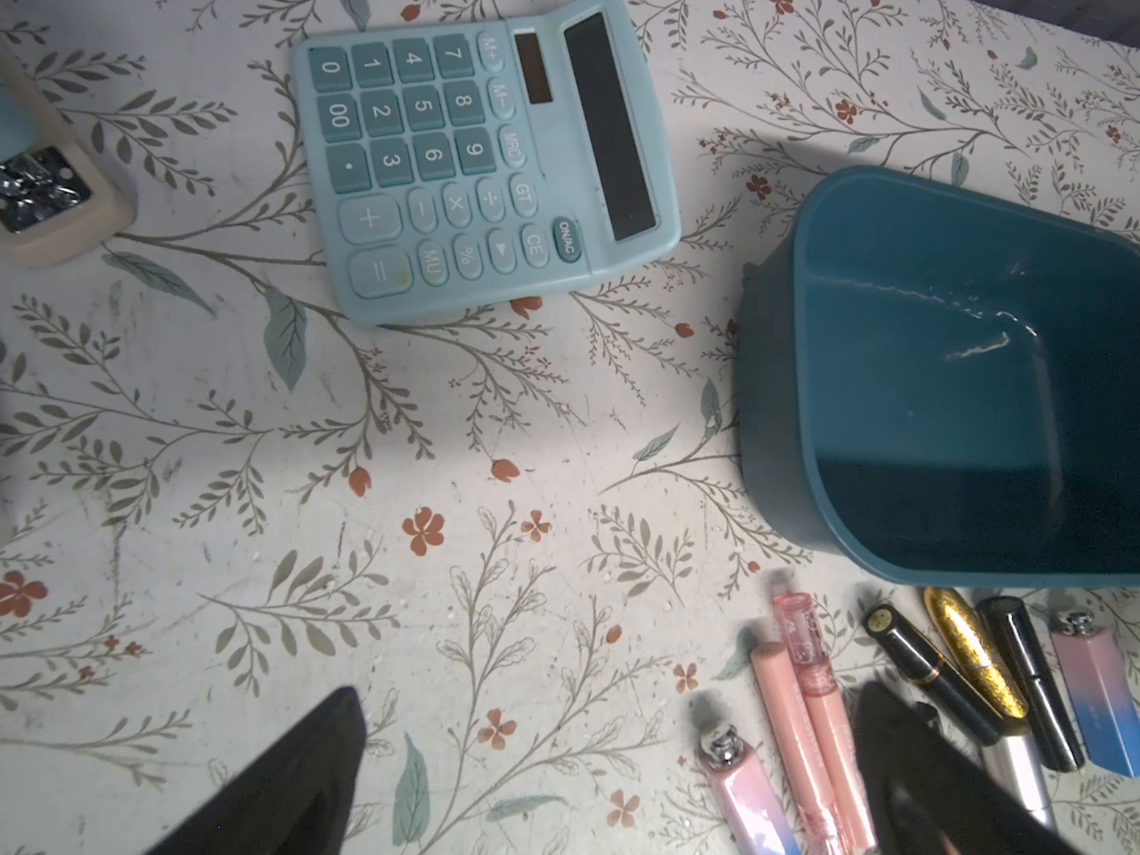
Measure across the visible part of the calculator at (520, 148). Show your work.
Real span ≈ 14.6 cm
Edges: (312, 187), (661, 122)
Span in pixels = sqrt((661 - 312)^2 + (187 - 122)^2) = 355 px
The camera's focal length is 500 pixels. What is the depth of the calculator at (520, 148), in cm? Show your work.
Distance = focal length * real span / span in pixels = 500 * 14.6 / 355 = 20.6 cm
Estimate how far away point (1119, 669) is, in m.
0.264
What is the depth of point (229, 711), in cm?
17.4
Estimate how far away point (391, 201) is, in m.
0.201
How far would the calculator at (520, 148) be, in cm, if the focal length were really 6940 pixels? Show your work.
Distance = focal length * real span / span in pixels = 6940 * 14.6 / 355 = 285.4 cm
